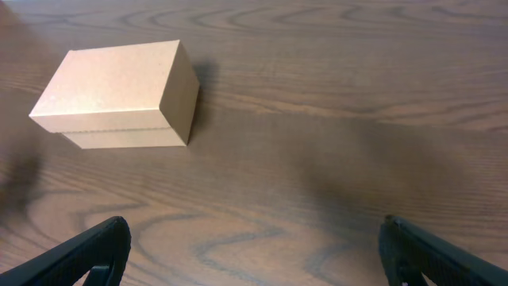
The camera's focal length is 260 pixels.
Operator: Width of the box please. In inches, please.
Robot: 6.2 in.
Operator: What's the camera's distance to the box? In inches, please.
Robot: 13.1 in.
